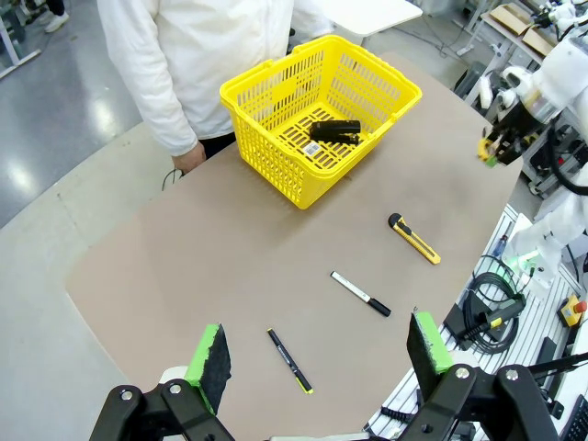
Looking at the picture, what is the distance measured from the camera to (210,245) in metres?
0.61

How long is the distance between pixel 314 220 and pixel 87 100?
1963 mm

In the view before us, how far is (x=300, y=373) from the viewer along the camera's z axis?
1.750 feet

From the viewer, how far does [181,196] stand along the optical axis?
0.65 m

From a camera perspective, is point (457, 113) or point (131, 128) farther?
point (131, 128)

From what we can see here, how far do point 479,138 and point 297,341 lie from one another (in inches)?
31.53

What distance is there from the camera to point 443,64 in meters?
2.65

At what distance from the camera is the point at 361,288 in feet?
2.05

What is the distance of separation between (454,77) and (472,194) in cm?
242.2

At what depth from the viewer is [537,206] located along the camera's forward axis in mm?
2048

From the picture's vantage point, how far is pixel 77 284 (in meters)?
0.54

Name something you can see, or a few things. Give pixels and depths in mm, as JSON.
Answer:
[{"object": "pen", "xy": [290, 361], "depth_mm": 538}, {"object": "basket", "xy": [276, 88], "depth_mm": 648}]

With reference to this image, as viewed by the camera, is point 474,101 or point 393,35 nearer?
point 474,101

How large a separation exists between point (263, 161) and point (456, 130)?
620mm

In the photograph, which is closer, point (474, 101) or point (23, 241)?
point (23, 241)

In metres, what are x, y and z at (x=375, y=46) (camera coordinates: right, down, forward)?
(0.718, -1.550, 2.552)

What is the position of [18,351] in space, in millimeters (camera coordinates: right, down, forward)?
(-1288, 596, 1096)

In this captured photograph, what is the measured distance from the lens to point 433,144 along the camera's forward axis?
82.9 cm
